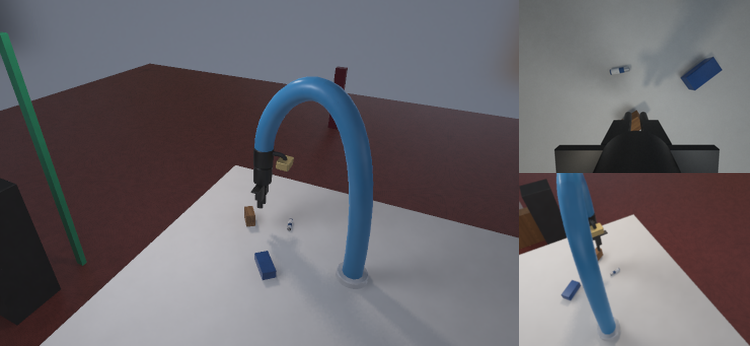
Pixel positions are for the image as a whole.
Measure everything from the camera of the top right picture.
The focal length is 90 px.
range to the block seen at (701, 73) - 22 cm
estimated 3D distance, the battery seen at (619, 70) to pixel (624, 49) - 6 cm
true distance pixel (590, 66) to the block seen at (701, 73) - 29 cm
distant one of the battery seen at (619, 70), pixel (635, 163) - The battery seen at (619, 70)
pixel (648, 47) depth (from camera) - 24 cm
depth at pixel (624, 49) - 24 cm
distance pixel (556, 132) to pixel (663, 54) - 37 cm
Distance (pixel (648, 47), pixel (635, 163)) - 25 cm
